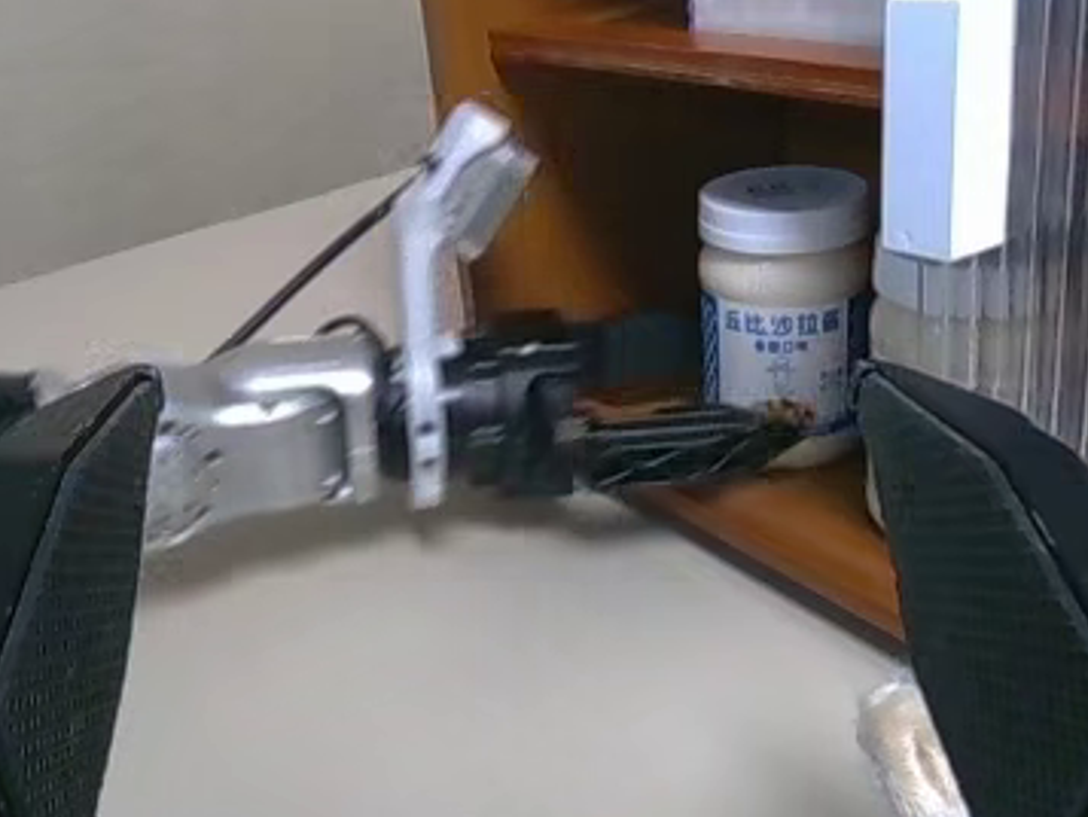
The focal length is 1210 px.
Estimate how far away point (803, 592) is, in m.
0.387
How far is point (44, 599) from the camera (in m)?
0.077
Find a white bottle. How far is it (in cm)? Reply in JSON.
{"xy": [787, 230], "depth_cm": 37.9}
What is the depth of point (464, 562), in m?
0.429
